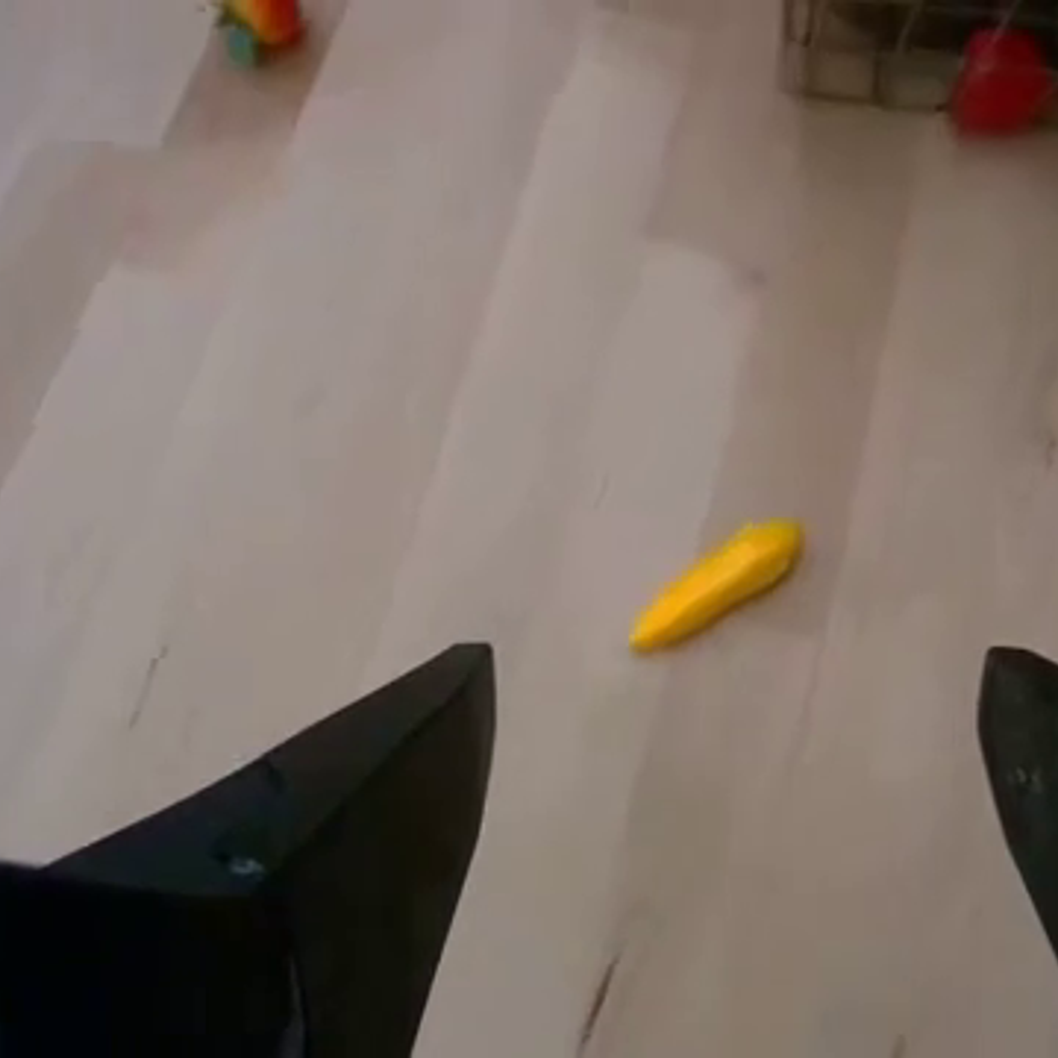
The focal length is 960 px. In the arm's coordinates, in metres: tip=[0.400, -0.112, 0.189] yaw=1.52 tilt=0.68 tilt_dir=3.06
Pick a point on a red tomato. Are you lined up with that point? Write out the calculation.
Red tomato: pixel (1003, 86)
Where the gripper would land if lowered straight down: (657, 810)
Error right in the picture ≈ 0.127 m
Error up in the picture ≈ 0.255 m
Picture right, in the arm's axes = (cos(yaw), sin(yaw)) = (cos(1.52), sin(1.52)) = (0.051, 0.999)
Picture up, in the arm's axes = (-sin(yaw), cos(yaw)) = (-0.999, 0.051)
Move = error right * picture right + error up * picture up = 0.127 * (0.051, 0.999) + 0.255 * (-0.999, 0.051) = (-0.248, 0.140) m
Target = tip + move = (0.400, -0.112) + (-0.248, 0.140) = (0.152, 0.028) m
Length of the move = sqrt((-0.248)^2 + 0.140^2) = 0.285 m
Lined up (within 0.02 m)? 0.285 >= 0.02, so no
